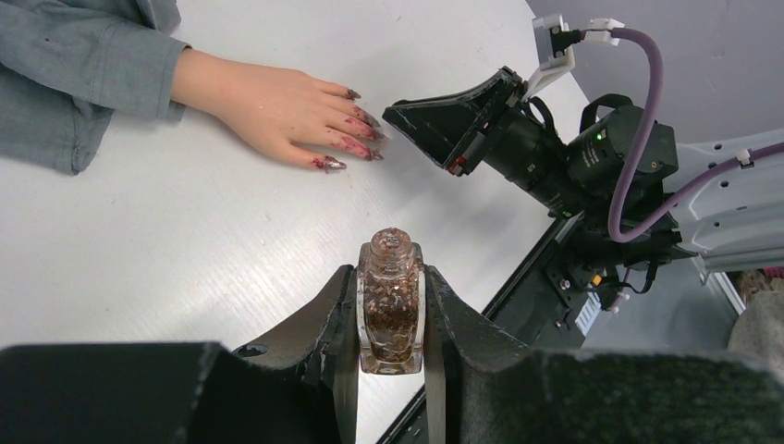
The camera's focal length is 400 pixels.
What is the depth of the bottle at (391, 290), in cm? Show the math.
Physical size ≈ 4.7 cm
Edge pixels: (391, 228), (391, 374)
Size in pixels = 374 − 228 = 146 px
Distance = focal length × physical size ÷ size in pixels = 400 × 4.7 ÷ 146 = 12.9 cm
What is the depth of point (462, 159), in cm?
37.6
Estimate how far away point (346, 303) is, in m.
0.104
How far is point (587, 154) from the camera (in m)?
0.326
